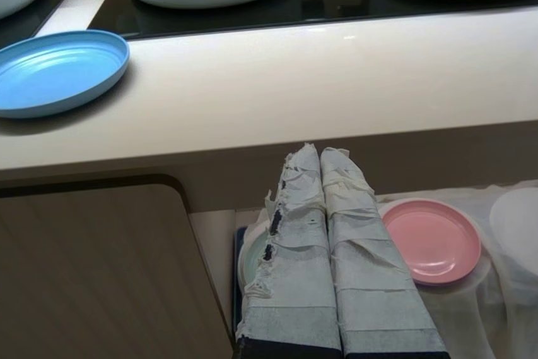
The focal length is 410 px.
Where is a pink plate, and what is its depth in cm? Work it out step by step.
Position in the image: (431, 241)
Edge pixels: (417, 198), (457, 280)
Size in pixels = sqrt((457 - 417)^2 + (280 - 198)^2) = 91 px
Real size: about 18.9 cm
Distance from the camera = focal length * real size / size in pixels = 410 * 18.9 / 91 = 85.2 cm
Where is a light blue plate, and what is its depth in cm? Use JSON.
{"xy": [45, 73], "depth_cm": 53.2}
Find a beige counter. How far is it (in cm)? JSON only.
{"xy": [323, 94], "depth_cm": 46.8}
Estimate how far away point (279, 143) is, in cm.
41.0
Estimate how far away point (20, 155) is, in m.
0.416
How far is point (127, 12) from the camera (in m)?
0.667
